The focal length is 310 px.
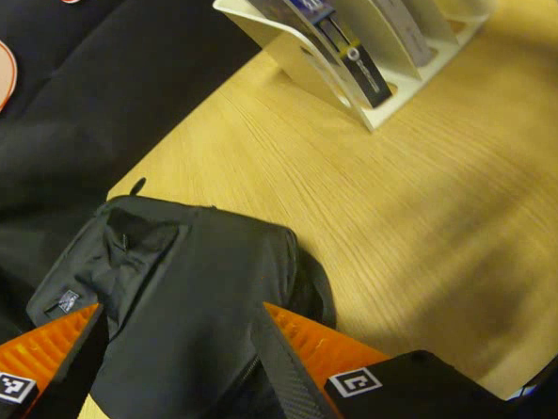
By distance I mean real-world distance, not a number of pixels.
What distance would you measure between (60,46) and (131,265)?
0.542m

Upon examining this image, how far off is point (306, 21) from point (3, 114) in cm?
70.2

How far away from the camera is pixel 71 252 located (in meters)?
0.393

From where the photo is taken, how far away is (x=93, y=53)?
465 millimetres

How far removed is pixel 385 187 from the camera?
27.4cm

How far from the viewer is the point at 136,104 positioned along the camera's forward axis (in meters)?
0.601

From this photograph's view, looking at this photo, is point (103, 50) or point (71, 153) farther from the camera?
point (71, 153)

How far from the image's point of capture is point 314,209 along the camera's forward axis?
1.012 ft

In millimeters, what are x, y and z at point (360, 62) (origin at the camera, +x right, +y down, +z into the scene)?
(100, -166, 279)

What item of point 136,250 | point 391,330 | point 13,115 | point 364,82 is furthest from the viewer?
point 13,115

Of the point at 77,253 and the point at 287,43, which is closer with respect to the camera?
the point at 287,43

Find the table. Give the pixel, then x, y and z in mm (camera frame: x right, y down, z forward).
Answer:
(417,217), at (120, 10, 238)

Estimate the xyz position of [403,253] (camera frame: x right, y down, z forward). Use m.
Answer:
(0.103, 0.040, 0.229)

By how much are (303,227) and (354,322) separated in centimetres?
12.2

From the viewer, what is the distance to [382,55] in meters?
0.300

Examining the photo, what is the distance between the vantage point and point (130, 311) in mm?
275

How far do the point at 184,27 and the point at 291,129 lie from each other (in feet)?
1.282

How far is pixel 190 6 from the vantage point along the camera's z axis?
491 millimetres
